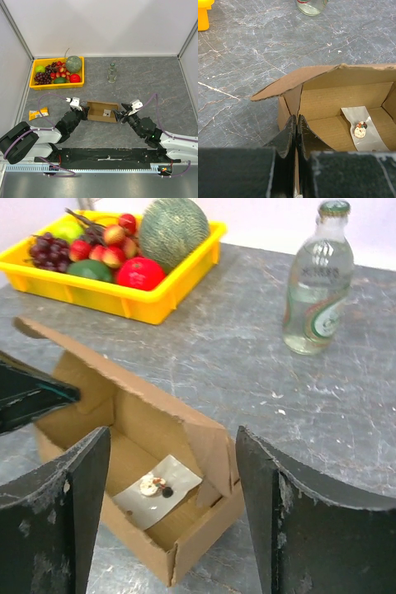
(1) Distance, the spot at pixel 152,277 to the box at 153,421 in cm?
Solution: 24.9cm
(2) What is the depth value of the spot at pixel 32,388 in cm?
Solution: 26.8cm
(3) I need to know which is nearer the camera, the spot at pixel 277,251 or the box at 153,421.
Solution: the box at 153,421
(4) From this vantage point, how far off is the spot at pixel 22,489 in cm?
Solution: 7.8cm
